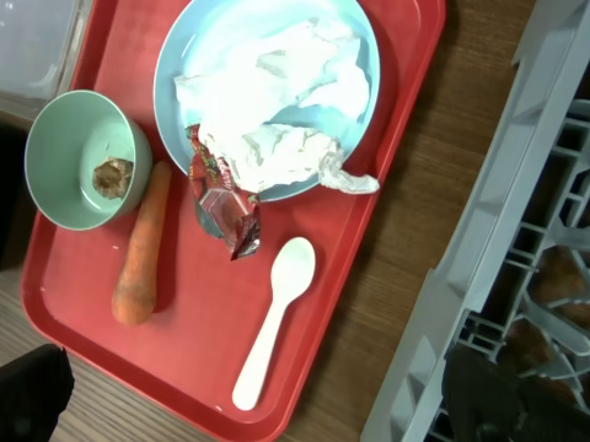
* **forward gap from the jaw tips along the tool axis to the white tissue at (287, 69):** 23.2 cm.
* **forward gap from the jaw tips along the tool axis to the red tray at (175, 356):** 20.9 cm.
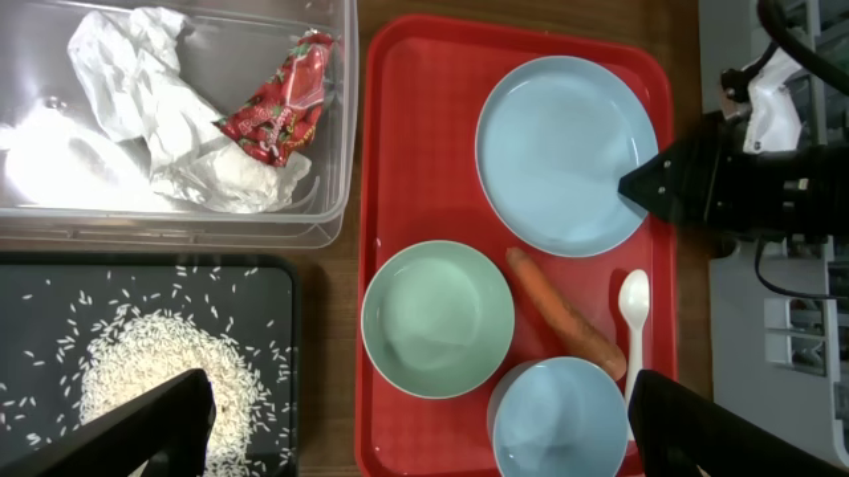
* **forward gap from the jaw tips along the tool axis to the white tissue at (149, 106):** 23.6 cm.
* **forward gap from the jaw tips along the tool axis to the red wrapper:** 25.8 cm.
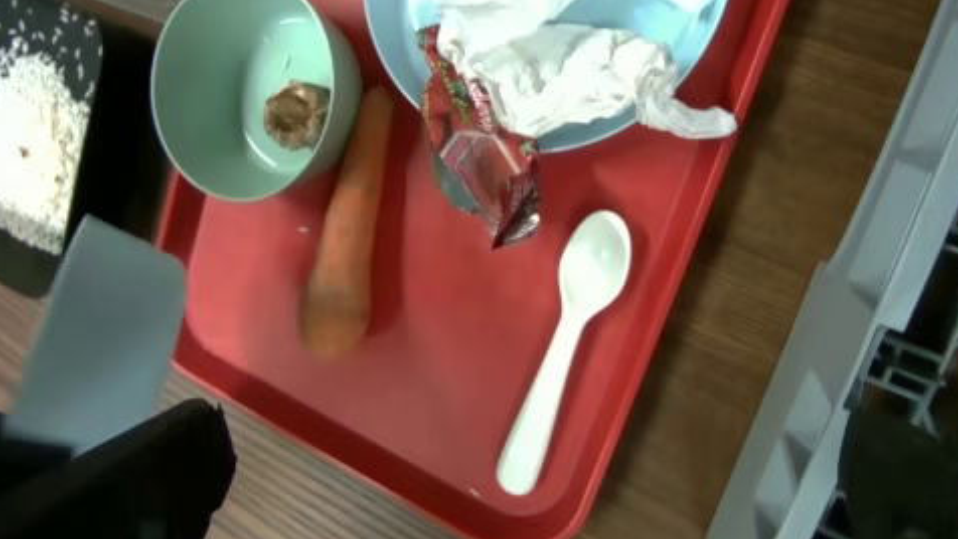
* **forward gap from the jaw tips along the tool axis to the red wrapper:** 21.1 cm.
* **forward gap from the jaw tips along the tool axis to the red tray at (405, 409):** 21.1 cm.
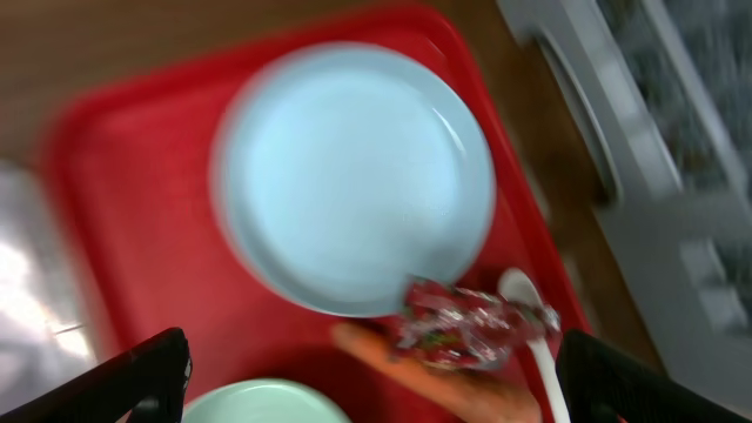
* **forward gap from the jaw tips along the tool axis to the carrot:** 9.3 cm.
* **forward gap from the jaw tips along the tool axis to the red tray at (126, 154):** 17.4 cm.
